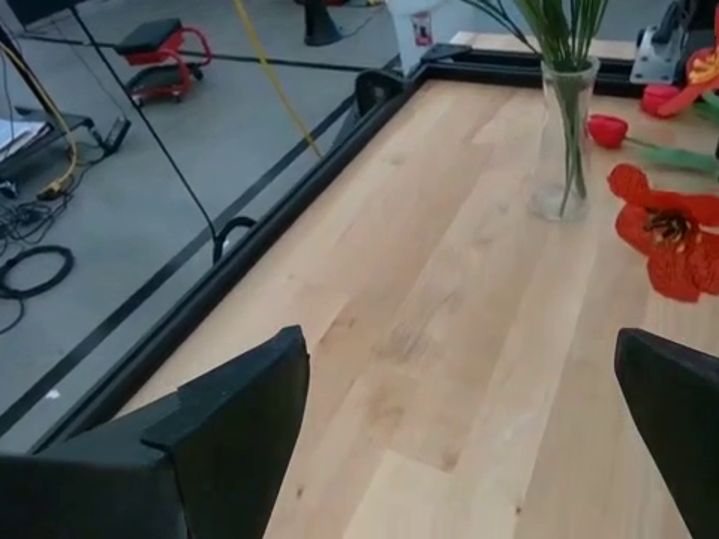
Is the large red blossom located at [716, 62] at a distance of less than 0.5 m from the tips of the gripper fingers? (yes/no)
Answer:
yes
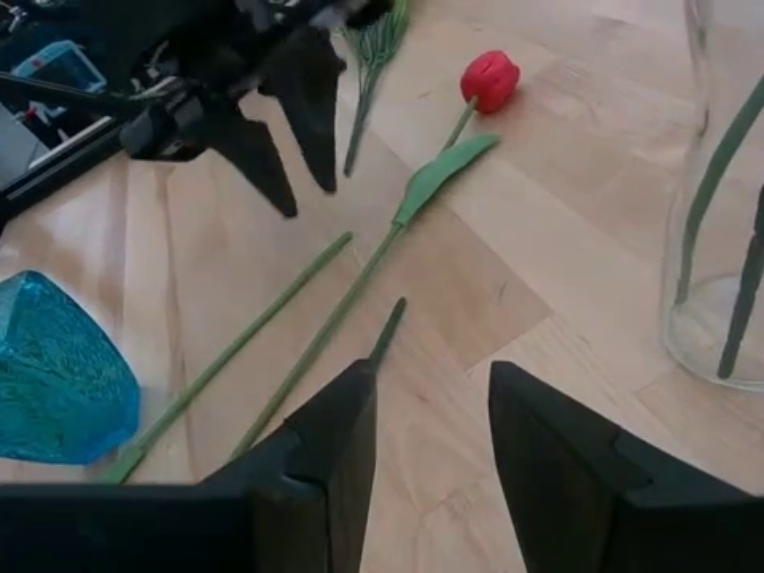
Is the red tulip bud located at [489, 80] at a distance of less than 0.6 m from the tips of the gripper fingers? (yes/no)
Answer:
yes
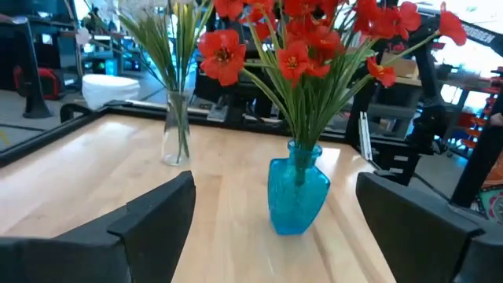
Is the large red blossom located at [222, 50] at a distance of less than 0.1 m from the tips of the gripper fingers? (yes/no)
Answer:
no
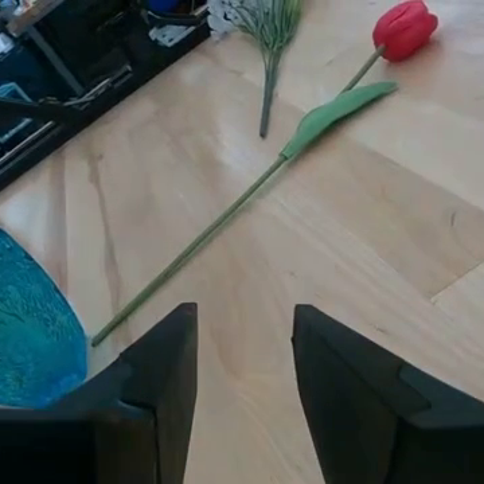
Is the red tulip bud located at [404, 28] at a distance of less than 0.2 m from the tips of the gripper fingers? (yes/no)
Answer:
no
